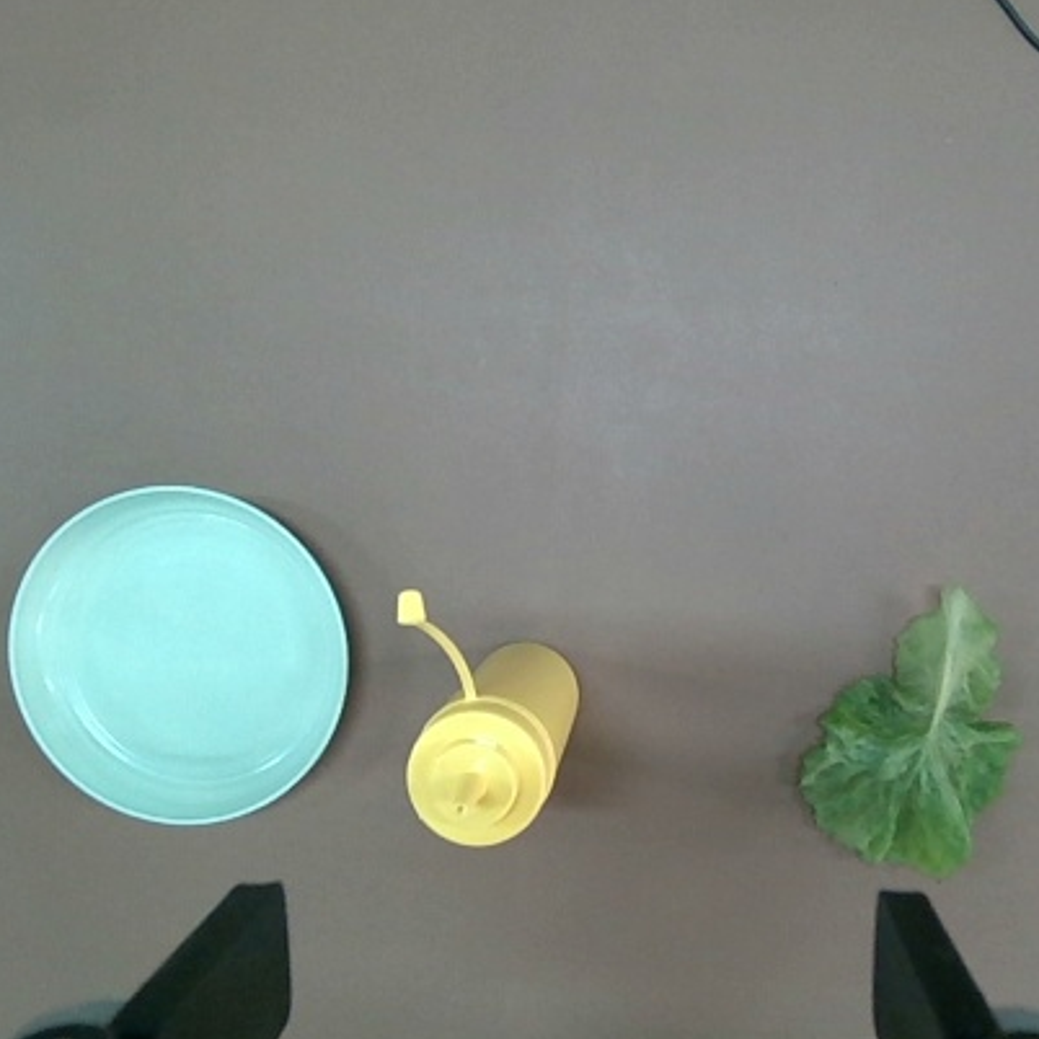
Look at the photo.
Is the lettuce small enough across to fit a 260 mm opening? (Y/N)
Y.
Could you tell me how long the lettuce is in the real world? Tell me briefly.
I'd say 163 mm.
Tell me how far into the scene the lettuce sits, measured from the camera. Tell me briefly.
That's 578 mm.
